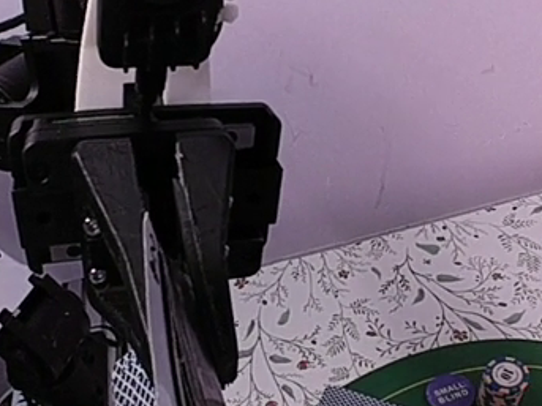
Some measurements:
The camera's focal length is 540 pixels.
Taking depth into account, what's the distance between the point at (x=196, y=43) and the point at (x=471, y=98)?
0.611 m

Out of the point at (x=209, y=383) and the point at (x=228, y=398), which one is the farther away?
the point at (x=228, y=398)

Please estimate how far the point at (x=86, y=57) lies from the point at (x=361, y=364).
0.421 m

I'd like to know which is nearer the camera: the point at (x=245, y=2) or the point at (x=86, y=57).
the point at (x=86, y=57)

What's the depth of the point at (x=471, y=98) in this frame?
0.683 m

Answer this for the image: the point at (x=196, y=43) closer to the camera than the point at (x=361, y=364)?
yes

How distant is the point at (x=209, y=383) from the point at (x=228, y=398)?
0.401 m

